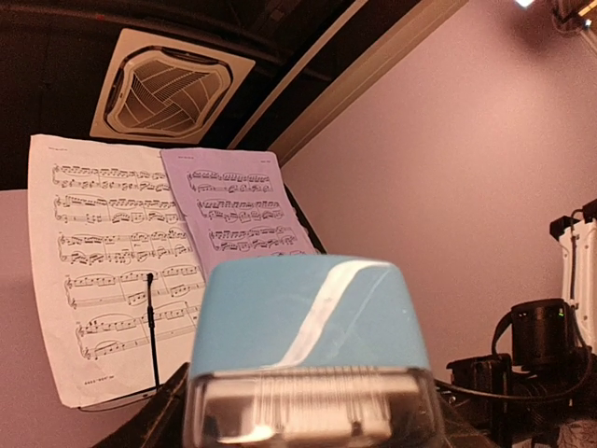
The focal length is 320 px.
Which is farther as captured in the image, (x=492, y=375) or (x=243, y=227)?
(x=243, y=227)

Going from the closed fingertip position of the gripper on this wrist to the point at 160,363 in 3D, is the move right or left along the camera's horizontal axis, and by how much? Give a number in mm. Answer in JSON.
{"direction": "left", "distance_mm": 118}

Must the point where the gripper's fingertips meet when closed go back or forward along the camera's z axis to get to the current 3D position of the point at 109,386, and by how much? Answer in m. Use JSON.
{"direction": "forward", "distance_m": 0.108}

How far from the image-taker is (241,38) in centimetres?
193.3

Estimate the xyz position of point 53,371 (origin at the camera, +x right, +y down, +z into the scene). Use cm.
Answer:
(-18.9, 11.8, 17.9)

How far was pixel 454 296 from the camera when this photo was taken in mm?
651

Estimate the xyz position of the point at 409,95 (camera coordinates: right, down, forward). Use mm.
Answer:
(281, -306, 710)

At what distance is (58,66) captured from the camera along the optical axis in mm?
1371

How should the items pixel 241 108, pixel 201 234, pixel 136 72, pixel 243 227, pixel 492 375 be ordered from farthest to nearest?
pixel 241 108 > pixel 136 72 > pixel 243 227 > pixel 201 234 > pixel 492 375

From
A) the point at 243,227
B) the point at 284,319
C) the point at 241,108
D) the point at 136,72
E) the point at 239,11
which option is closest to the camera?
the point at 284,319

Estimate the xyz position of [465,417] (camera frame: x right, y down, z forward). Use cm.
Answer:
(11.0, 12.8, 15.9)

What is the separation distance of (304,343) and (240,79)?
2.36m

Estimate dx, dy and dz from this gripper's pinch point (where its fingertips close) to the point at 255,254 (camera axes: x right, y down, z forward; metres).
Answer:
(-0.053, -0.007, 0.318)

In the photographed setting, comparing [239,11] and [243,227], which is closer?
[243,227]

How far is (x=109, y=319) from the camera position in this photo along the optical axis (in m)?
0.24

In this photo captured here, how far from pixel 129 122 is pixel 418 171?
6.896ft

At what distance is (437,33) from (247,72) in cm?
172.3

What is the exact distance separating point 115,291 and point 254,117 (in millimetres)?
2404

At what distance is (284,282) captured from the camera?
74 millimetres

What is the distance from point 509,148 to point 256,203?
1.724ft

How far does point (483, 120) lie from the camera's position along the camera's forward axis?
0.59 m

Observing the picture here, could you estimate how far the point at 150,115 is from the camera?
207.6 cm

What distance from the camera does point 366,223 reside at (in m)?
0.82

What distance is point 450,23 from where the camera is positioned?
2.003 ft

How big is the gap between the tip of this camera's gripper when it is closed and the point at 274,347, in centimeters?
4.1

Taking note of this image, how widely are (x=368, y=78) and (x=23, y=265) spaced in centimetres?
264.4

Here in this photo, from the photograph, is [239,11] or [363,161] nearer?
[363,161]
